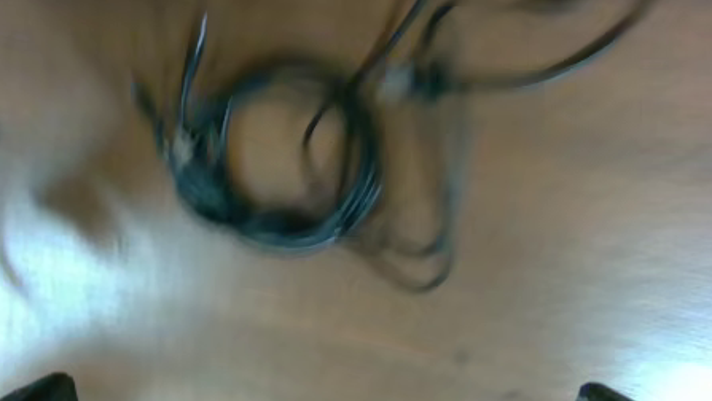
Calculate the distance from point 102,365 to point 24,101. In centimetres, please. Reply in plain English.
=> Estimated: 18.0 cm.
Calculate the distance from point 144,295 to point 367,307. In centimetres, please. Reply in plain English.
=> Estimated: 14.4 cm.
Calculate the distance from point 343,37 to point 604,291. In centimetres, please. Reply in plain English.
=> Estimated: 17.7 cm.
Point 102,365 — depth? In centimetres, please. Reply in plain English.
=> It's about 33.7 cm away.
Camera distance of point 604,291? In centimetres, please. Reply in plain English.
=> Approximately 25.1 cm.
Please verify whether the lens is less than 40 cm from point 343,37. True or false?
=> True.
